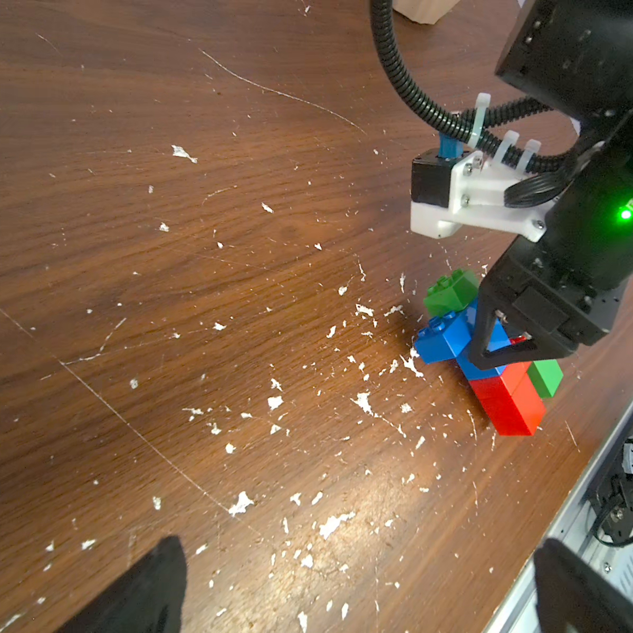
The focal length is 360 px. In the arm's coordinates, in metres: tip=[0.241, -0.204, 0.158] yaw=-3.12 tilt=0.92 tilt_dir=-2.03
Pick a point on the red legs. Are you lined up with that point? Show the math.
Red legs: pixel (510, 411)
Going straight down, the gripper lands at: (234, 490)
Error right in the image ≈ 0.214 m
Error up in the image ≈ 0.050 m
Image right, in the arm's axes = (cos(yaw), sin(yaw)) = (cos(-3.12), sin(-3.12)) = (-1.000, -0.022)
Image up, in the arm's axes = (-sin(yaw), cos(yaw)) = (0.022, -1.000)
Move = error right × image right + error up × image up = 0.214 × (-1.000, -0.022) + 0.050 × (0.022, -1.000) = (-0.213, -0.055) m
Target = tip + move = (0.241, -0.204) + (-0.213, -0.055) = (0.028, -0.259) m
Length of the move = √((-0.213)² + (-0.055)²) = 0.220 m
Lined up (within 0.02 m)? 0.220 ≥ 0.02, so no
